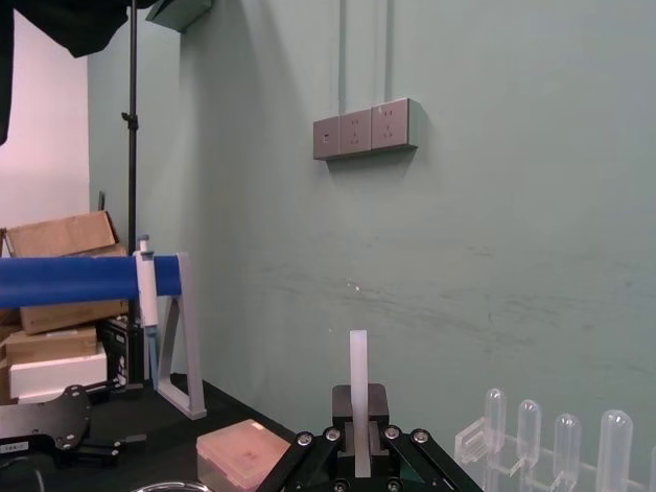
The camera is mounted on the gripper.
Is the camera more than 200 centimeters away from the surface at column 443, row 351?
No.
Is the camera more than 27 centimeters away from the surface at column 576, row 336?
Yes.
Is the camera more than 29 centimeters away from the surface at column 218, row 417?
Yes.
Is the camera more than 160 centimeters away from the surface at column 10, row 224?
Yes.
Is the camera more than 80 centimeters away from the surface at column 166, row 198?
Yes.
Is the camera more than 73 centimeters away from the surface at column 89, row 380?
Yes.
